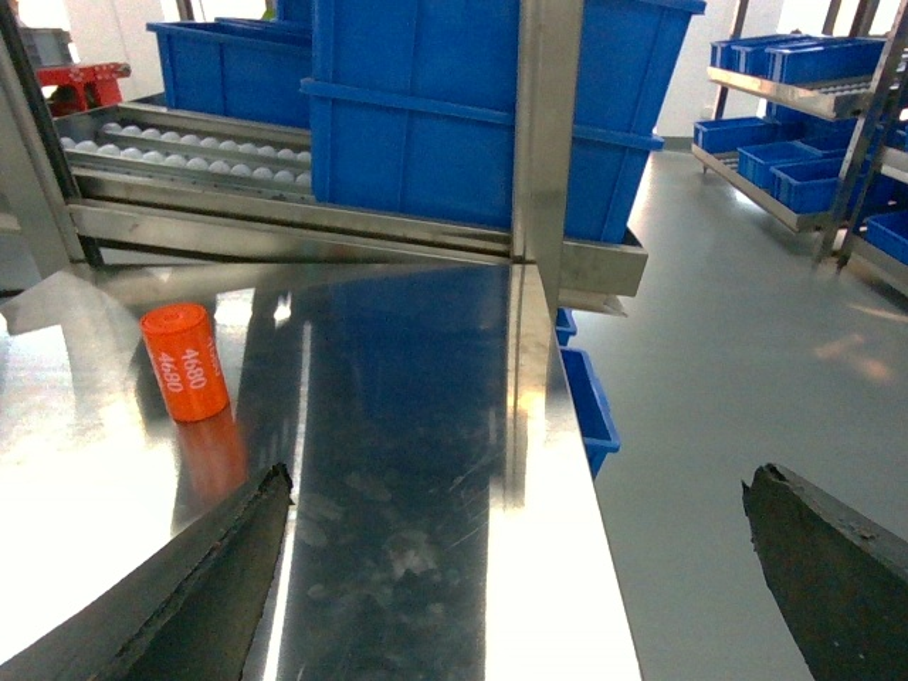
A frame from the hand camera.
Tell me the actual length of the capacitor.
It comes to about 9.4 centimetres.
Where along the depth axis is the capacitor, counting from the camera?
The depth is 42.0 centimetres.
